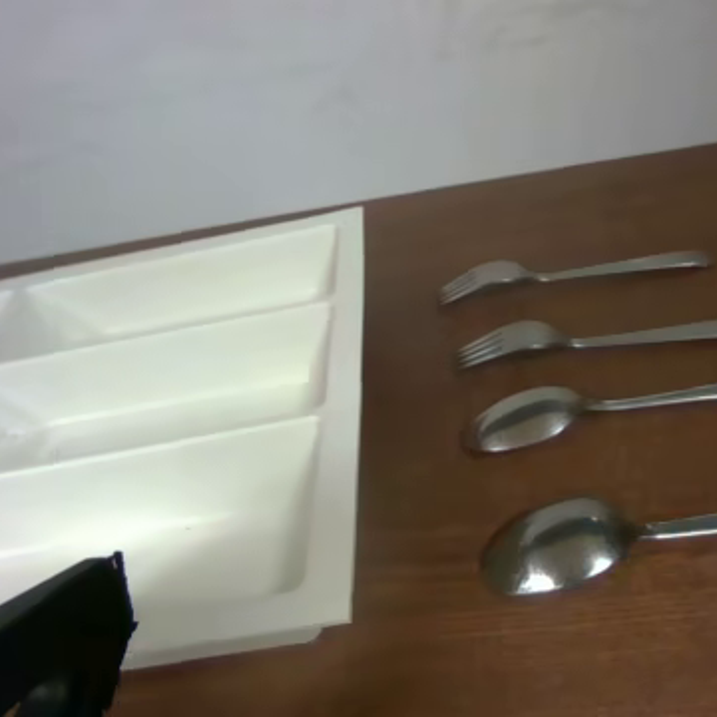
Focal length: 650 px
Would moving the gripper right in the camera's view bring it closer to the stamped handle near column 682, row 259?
Yes.
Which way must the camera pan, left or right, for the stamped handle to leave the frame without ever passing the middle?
Left.
